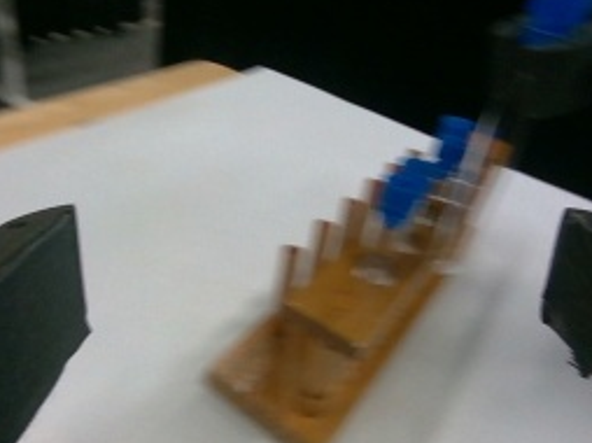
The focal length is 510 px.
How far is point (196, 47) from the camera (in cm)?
148.1
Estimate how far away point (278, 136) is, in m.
0.504
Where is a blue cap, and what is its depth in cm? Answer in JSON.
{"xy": [562, 1], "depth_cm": 16.3}
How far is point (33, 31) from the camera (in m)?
2.212
